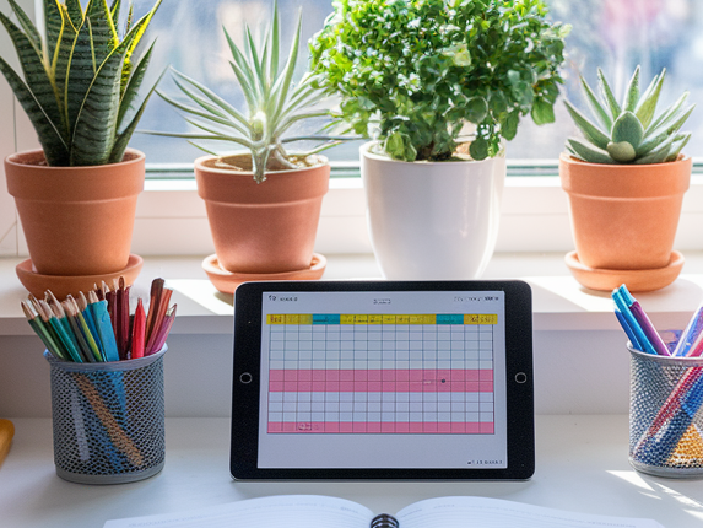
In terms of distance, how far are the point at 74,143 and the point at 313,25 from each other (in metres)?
0.38

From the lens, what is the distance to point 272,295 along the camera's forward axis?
4.10 ft

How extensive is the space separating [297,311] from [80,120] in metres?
0.32

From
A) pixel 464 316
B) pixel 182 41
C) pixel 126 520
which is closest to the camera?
pixel 126 520

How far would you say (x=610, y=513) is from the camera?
112 cm

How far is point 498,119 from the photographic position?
1.35 meters

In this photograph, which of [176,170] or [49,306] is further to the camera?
[176,170]

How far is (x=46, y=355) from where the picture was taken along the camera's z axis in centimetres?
118

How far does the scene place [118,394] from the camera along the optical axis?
1.17 m

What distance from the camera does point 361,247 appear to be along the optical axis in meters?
1.61

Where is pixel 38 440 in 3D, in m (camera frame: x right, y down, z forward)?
(-0.33, 0.19, 1.32)

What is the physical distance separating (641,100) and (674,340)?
14.4 inches

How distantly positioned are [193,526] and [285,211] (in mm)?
454

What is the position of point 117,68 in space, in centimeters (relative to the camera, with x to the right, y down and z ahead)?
(-24, -20, 130)

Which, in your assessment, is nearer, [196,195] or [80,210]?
[80,210]

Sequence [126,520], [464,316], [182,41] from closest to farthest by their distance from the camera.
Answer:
1. [126,520]
2. [464,316]
3. [182,41]

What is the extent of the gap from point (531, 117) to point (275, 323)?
15.0 inches

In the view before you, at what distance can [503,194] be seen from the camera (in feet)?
5.01

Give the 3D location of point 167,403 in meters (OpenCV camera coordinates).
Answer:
(-0.20, 0.15, 1.37)

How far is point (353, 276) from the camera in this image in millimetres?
1509

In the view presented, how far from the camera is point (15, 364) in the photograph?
53.5 inches

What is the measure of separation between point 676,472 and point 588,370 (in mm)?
206
